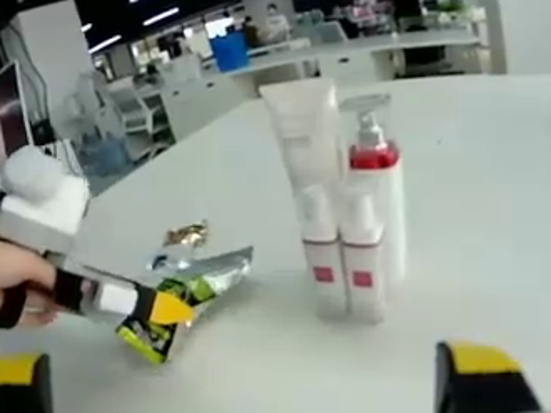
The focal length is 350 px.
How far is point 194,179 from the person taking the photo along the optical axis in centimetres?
67.8

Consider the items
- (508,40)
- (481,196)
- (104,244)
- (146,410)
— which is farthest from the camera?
(508,40)

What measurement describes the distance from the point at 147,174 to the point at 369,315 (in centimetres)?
67.3

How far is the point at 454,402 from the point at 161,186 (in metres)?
0.698

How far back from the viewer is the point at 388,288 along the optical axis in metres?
0.297

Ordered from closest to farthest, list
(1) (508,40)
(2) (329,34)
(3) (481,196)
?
1. (3) (481,196)
2. (1) (508,40)
3. (2) (329,34)

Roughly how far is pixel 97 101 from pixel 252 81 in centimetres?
195.7

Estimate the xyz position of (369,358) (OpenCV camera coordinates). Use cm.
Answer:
(7.4, 11.6, 24.3)

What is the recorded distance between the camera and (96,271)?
0.820 ft

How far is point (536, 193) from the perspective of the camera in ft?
1.160

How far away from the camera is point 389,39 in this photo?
260.5 centimetres

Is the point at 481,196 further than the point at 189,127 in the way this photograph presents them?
No

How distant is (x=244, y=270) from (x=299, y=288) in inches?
2.26

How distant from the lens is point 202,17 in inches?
196.91

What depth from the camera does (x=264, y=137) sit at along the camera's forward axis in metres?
0.809

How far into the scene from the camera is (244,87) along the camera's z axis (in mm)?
2918

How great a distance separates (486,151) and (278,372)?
0.461 meters

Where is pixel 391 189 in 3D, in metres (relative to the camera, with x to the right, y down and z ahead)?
(0.088, -0.012, 0.255)

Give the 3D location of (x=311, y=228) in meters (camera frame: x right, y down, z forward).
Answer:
(0.026, 0.016, 0.253)

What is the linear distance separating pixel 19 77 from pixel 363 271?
76.7 cm

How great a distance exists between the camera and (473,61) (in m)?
2.687

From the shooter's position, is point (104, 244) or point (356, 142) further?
point (104, 244)

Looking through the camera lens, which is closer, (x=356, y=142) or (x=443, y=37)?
(x=356, y=142)
